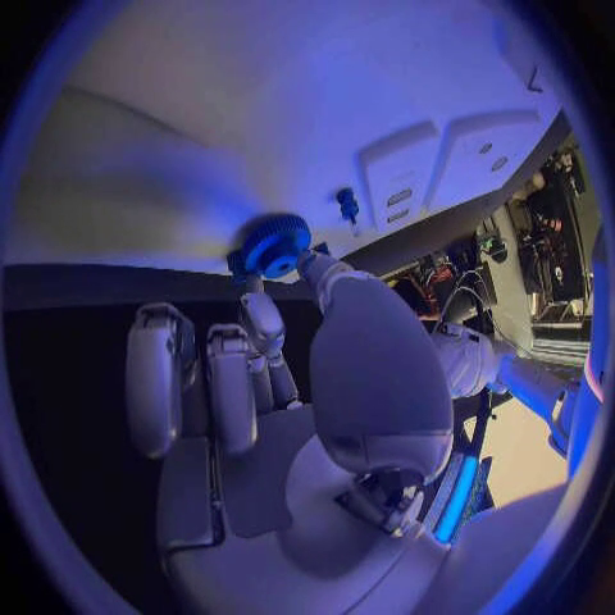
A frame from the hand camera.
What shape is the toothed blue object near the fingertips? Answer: Round, like a gear
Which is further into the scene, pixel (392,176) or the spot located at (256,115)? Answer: pixel (392,176)
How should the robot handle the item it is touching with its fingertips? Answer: Pinch it gently by its outer edge and keep it steady so it doesn't slip.
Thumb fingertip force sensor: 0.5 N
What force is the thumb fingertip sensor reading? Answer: The thumb fingertip sensor reads 0.5 N.
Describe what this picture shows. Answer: A wide-angle view of a robotic hand with its fingertips at a blue gear by a pale surface, with another small blue part nearby and a cluttered room in the background.
